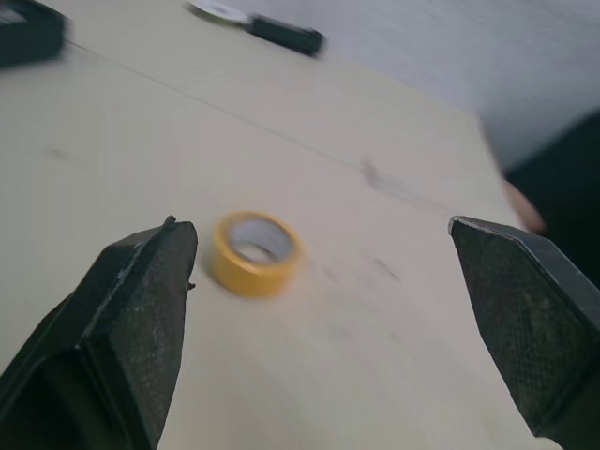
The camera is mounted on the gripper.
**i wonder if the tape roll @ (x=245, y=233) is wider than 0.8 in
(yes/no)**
yes

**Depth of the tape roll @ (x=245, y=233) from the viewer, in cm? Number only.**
22.2

